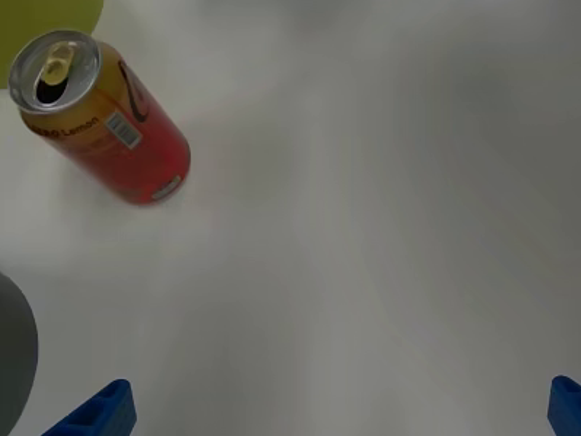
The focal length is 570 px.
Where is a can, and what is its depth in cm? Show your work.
Pixel: (96, 137)
Endpoints: (70, 159), (133, 74)
Size in the image = √((133 − 70)² + (159 − 74)²) = 106 px
Physical size ≈ 6.3 cm
Depth = focal length × physical size ÷ size in the image = 570 × 6.3 ÷ 106 = 33.9 cm
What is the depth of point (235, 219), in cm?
39.2
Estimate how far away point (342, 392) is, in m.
0.346
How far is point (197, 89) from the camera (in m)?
0.436
